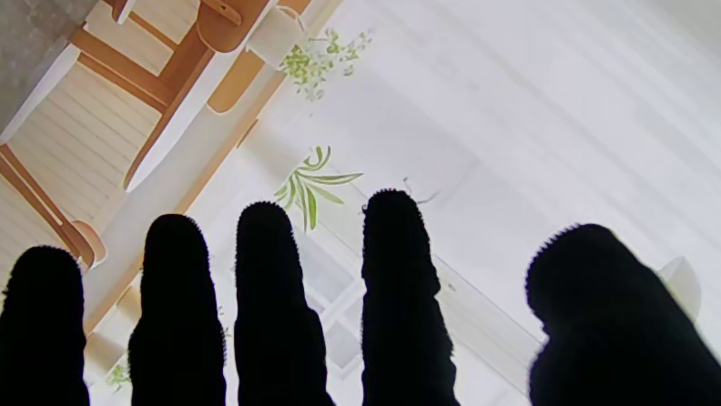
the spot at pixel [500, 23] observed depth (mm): 428
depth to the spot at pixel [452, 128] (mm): 434
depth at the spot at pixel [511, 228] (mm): 448
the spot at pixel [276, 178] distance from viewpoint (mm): 446
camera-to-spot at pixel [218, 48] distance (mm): 427
